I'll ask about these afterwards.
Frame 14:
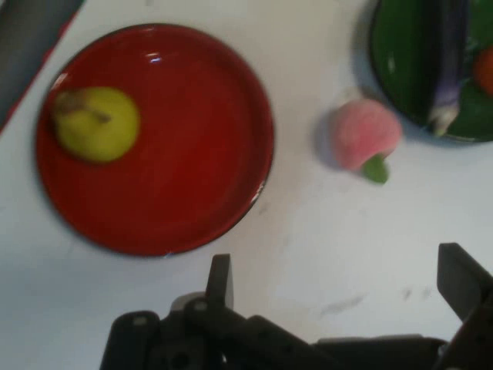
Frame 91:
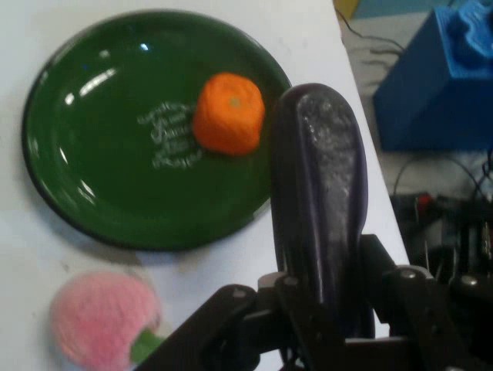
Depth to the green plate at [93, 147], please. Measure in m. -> 0.383
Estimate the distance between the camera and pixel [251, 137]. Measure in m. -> 0.372
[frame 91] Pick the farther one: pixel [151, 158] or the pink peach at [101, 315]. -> pixel [151, 158]
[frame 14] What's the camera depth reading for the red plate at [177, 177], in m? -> 0.497
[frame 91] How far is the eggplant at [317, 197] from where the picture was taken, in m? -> 0.177
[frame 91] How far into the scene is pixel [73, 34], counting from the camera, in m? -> 0.430
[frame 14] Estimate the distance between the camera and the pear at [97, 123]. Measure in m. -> 0.454
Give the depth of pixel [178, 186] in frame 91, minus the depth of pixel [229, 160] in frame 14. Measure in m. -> -0.121
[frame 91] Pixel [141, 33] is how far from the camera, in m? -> 0.412
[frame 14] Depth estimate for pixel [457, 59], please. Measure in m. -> 0.499
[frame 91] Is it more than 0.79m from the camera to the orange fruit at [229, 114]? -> no
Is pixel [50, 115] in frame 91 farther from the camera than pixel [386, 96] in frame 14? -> no
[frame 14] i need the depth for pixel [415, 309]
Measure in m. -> 0.503
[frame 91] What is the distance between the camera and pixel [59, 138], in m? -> 0.371
